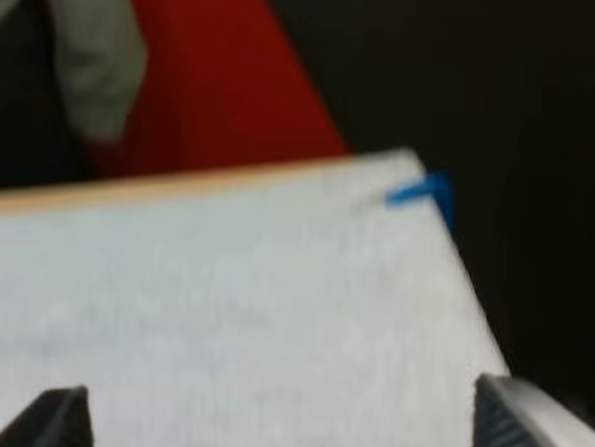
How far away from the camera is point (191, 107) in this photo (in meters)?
1.064

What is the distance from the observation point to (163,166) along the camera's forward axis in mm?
1106

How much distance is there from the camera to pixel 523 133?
3.536 feet

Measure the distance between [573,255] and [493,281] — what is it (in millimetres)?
100

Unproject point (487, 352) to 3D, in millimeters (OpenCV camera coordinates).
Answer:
(121, 83, 597)

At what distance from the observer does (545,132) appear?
1.076 m

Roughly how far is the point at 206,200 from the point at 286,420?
26.9 cm

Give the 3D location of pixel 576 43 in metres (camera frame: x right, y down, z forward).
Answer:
(0.297, -0.193, 1.020)

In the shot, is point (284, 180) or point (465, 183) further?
point (465, 183)

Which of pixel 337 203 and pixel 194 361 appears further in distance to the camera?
pixel 337 203

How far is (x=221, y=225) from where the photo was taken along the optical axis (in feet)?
2.412

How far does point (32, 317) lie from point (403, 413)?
0.271 m

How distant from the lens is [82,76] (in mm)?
913

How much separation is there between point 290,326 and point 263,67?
0.481 m

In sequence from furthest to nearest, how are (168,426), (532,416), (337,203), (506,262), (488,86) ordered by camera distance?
1. (506,262)
2. (488,86)
3. (337,203)
4. (168,426)
5. (532,416)

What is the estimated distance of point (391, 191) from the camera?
0.766 metres

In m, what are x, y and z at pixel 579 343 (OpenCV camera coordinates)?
(0.370, 0.159, 1.246)

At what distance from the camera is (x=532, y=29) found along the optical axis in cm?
101.2

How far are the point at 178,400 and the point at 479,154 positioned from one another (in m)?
0.627

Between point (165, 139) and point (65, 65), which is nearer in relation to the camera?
point (65, 65)

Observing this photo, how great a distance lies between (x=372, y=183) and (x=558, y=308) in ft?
1.733

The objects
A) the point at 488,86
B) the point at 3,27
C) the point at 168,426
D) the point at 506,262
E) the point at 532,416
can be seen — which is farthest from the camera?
the point at 506,262

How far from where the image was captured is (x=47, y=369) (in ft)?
1.953
